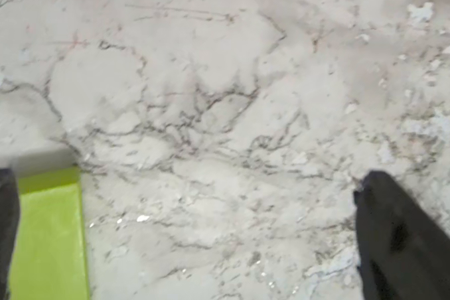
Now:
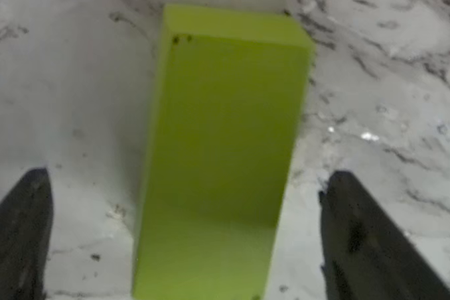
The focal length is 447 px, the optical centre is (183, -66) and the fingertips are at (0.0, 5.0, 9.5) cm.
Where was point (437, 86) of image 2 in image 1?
[170, 177]
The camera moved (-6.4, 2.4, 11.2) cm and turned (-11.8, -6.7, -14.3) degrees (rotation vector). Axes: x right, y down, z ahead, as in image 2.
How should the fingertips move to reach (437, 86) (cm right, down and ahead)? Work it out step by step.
Same point in image 1: (170, 177)
Lens distortion: small
With the camera's turn undone = (170, 177) rotated by (11.8, 6.7, 14.3) degrees = (177, 65)
Disparity in x = 177 - 437 = -260 px
Pixels from centre = 177 - 183 = -6 px
Depth = (focal length * move right - pixels from centre * move ahead) / disparity = (447 * (-6.4) - (-6) * 11.2) / (-260) = (-2860.8 - (-67.2)) / (-260) = -2793.6 / (-260) = 10.7 cm
Right of the camera ≈ 6.1 cm
Down from the camera ≈ 3.4 cm
From the fingertips = (right, down, depth) - fingertips = (6.1, 3.4, 10.7) - (0.0, 5.0, 9.5) = (6.1, -1.6, 1.2) cm
Would the fingertips close on that exact spot? no
